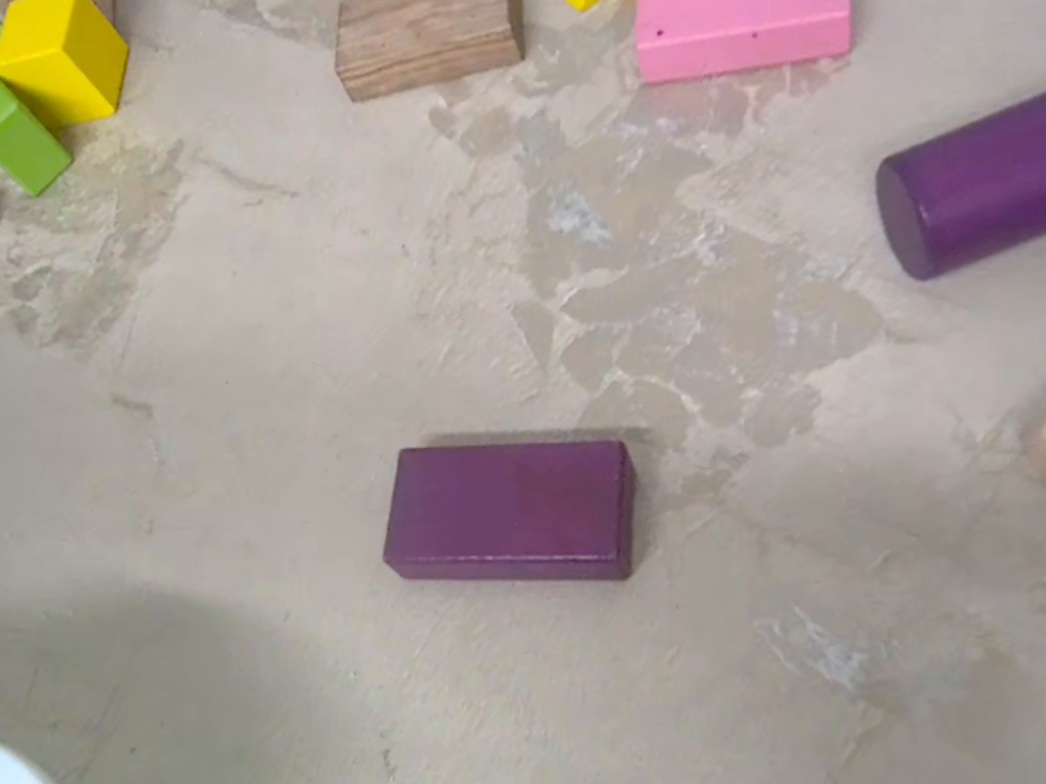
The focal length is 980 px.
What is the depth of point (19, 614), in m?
0.281
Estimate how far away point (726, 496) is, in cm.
24.1
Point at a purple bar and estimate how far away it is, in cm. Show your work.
Location: (496, 508)
Edges: (390, 510), (632, 510)
Span in pixels = 632 - 390 = 242 px
True span ~ 6.0 cm
Distance from the camera = focal length * true span / span in pixels = 980 * 6.0 / 242 = 24.3 cm
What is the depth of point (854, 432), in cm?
23.9
